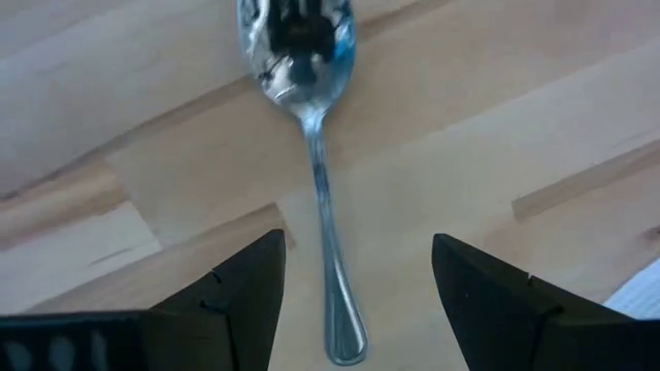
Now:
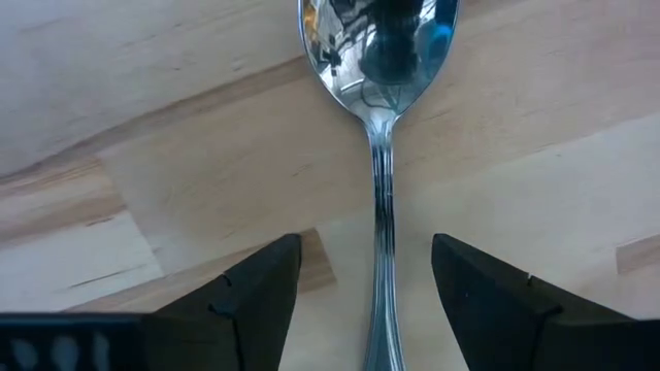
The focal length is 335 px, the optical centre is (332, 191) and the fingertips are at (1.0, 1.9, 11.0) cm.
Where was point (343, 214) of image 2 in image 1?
[294, 188]
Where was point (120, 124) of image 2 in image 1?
[120, 134]
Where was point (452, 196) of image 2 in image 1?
[376, 169]
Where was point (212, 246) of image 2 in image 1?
[198, 222]
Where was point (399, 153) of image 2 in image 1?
[330, 140]
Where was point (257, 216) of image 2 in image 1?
[229, 196]
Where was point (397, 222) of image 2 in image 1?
[333, 196]
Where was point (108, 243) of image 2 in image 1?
[117, 227]
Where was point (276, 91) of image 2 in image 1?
[232, 101]
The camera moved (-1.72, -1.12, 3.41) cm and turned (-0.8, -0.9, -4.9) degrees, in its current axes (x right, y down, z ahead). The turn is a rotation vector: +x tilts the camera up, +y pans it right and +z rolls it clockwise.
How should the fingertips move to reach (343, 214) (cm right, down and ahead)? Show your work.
In image 1: (294, 188)
Lens distortion: small
Without the rotation = (294, 188) rotated by (0.8, 0.9, 4.9) degrees = (300, 180)
Disparity in x = 300 − 343 = -43 px
Pixels from centre = 300 − 332 = -32 px
Depth = (focal length × move right − pixels from centre × move ahead) / disparity = (335 × (-1.72) − (-32) × 3.41) / (-43) = (-576.2 − (-109.12)) / (-43) = -467.08 / (-43) = 10.9 cm
Right of the camera = (x − centre x) × depth / focal length = (343 − 332) × 10.9 / 335 = 0.4 cm
Down from the camera = (y − centre y) × depth / focal length = (214 − 191) × 10.9 / 335 = 0.7 cm
From the fingertips = (right, down, depth) − fingertips = (0.4, 0.7, 10.9) − (1.0, 1.9, 11.0) = (-0.6, -1.2, -0.1) cm
Is that point where the fingertips would close? maybe
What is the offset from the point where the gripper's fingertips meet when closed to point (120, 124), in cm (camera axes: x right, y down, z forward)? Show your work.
In image 1: (120, 134)
Lens distortion: small
Without the rotation = (120, 134) rotated by (0.8, 0.9, 4.9) degrees = (132, 112)
Disparity in x = 132 − 120 = 12 px
Pixels from centre = 132 − 332 = -200 px
Depth = (focal length × move right − pixels from centre × move ahead) / disparity = (335 × (-1.72) − (-200) × 3.41) / 12 = (-576.2 − (-682)) / 12 = 105.8 / 12 = 8.8 cm
Right of the camera = (x − centre x) × depth / focal length = (120 − 332) × 8.8 / 335 = -5.6 cm
Down from the camera = (y − centre y) × depth / focal length = (124 − 191) × 8.8 / 335 = -1.8 cm
From the fingertips = (right, down, depth) − fingertips = (-5.6, -1.8, 8.8) − (1.0, 1.9, 11.0) = (-6.6, -3.7, -2.2) cm
Is that point where the fingertips would close? no
